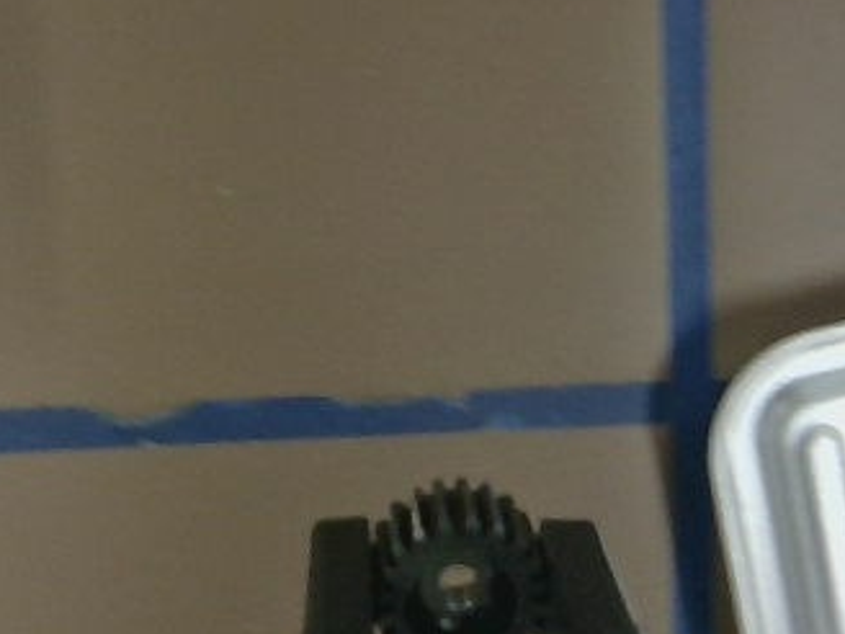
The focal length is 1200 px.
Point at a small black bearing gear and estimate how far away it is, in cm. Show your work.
Position in the image: (454, 552)
Opposite edges: (378, 583), (545, 574)
Apparent size = √((545 − 378)² + (583 − 574)²) = 167 px
Real size ≈ 1.9 cm
Depth = focal length × real size ÷ apparent size = 1200 × 1.9 ÷ 167 = 13.7 cm
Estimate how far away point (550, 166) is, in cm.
26.5
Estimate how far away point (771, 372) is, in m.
0.274
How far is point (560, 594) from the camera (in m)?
0.132
